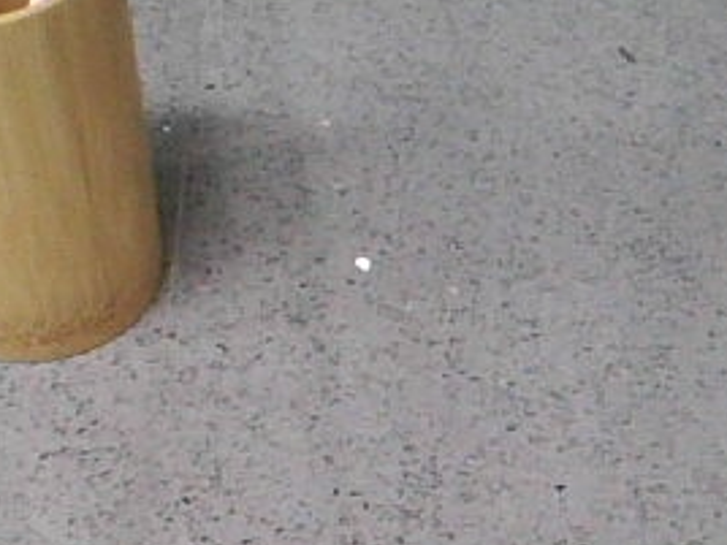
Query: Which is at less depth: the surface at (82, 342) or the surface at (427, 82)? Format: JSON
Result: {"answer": "surface at (82, 342)"}
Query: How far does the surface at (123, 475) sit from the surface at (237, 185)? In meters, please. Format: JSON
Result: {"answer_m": 0.125}
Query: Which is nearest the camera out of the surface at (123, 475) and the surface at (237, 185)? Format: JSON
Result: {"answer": "surface at (123, 475)"}
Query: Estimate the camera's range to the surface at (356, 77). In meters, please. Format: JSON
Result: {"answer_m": 0.509}
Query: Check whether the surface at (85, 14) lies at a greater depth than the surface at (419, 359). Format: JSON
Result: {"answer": false}
